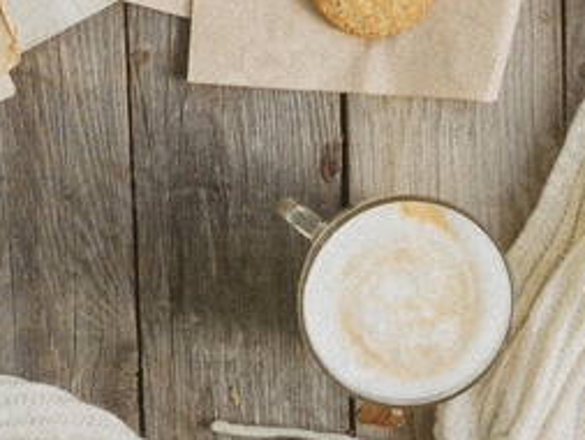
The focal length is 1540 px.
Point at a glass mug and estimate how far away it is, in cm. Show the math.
Location: (403, 299)
Endpoints: (280, 214), (493, 362)
Apparent span = √((493 − 280)² + (362 − 214)²) = 259 px
Real span ≈ 12.1 cm
Depth = focal length × real span / apparent span = 1540 × 12.1 / 259 = 71.9 cm
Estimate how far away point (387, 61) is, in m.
0.76
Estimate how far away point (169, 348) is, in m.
0.78
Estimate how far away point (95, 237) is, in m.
0.77
